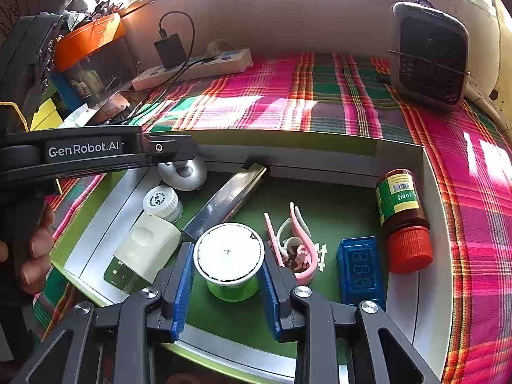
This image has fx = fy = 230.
For the pink clip at pixel <298, 246> and the box at pixel <298, 137>, which is farther from the camera?
(A) the box (B) the pink clip
Answer: A
how far the box at pixel <298, 137> from the red-capped bottle at pixel <403, 216>
(A) 82.4 cm (B) 8.9 cm (C) 18.7 cm (D) 39.2 cm
Answer: B
For the green spool at pixel <230, 259>, is its width over 6 cm?
(A) Yes (B) No
Answer: B
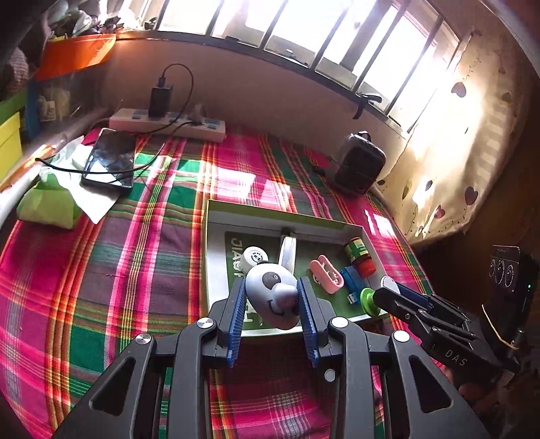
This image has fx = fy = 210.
For the pink clip at pixel <326, 274> and the white egg-shaped panda toy at pixel <273, 301>, which is farther from the camera?
(A) the pink clip (B) the white egg-shaped panda toy
Answer: A
how far the pink clip at pixel <326, 274> from the white egg-shaped panda toy at pixel <273, 301>
(A) 8.8 cm (B) 14.5 cm
Answer: B
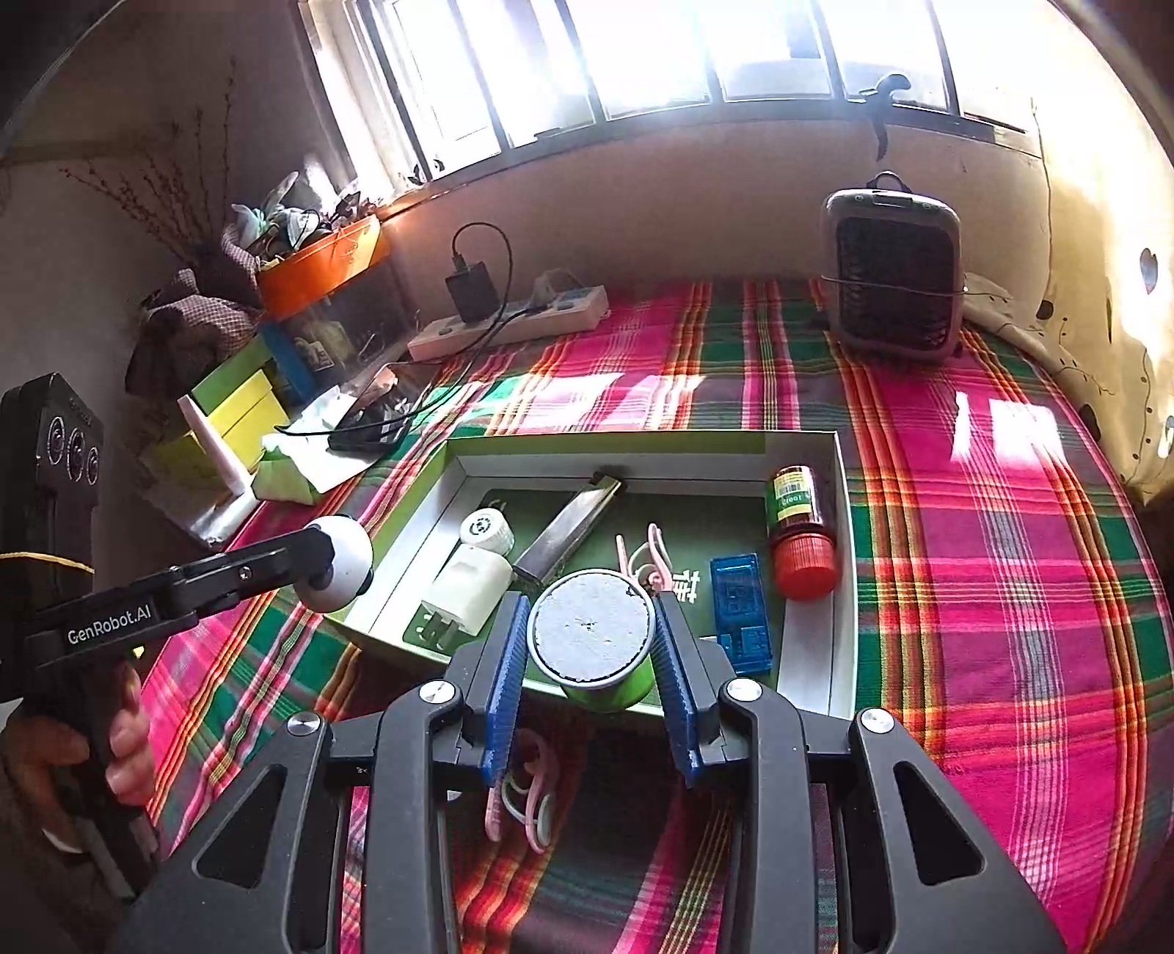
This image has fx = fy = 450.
For the red-capped bottle at pixel <800, 539> and the shallow green box at pixel <646, 447>, which is farther from the camera?
(A) the red-capped bottle (B) the shallow green box
Answer: B
how far the metal clip at pixel <569, 528> from the red-capped bottle at pixel <800, 539>
(A) 3.5 cm (B) 22.0 cm (C) 11.9 cm (D) 6.4 cm
Answer: C
